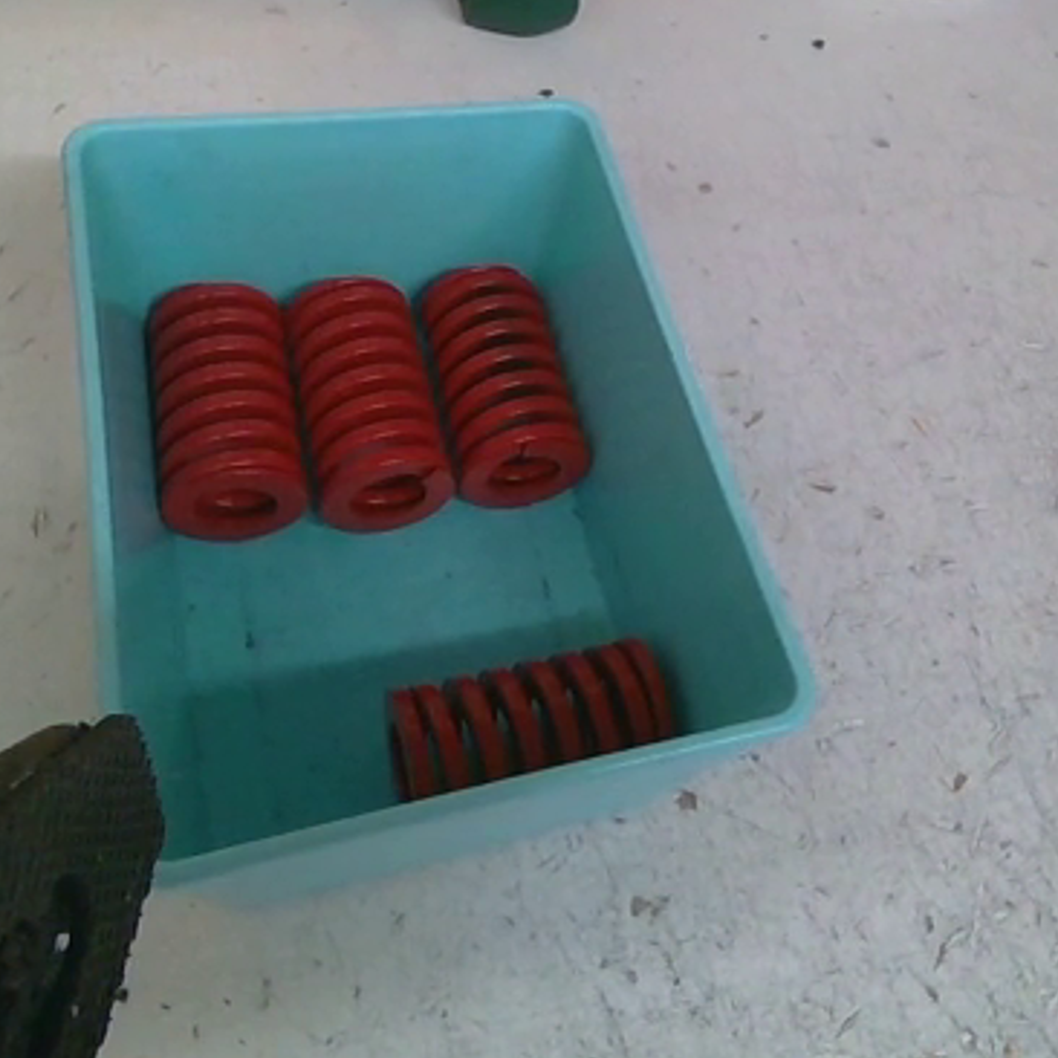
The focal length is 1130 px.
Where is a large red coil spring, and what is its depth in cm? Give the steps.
Pixel: (562, 709)
Edges: (393, 748), (667, 687)
Span in the image = √((667 − 393)² + (748 − 687)²) = 281 px
Real span ≈ 5.4 cm
Depth = focal length × real span ÷ span in the image = 1130 × 5.4 ÷ 281 = 21.7 cm
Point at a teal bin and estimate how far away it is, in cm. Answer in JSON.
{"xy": [255, 657], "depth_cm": 23.6}
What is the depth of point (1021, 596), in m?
0.29
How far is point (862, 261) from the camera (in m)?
0.34
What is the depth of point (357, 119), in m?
0.24
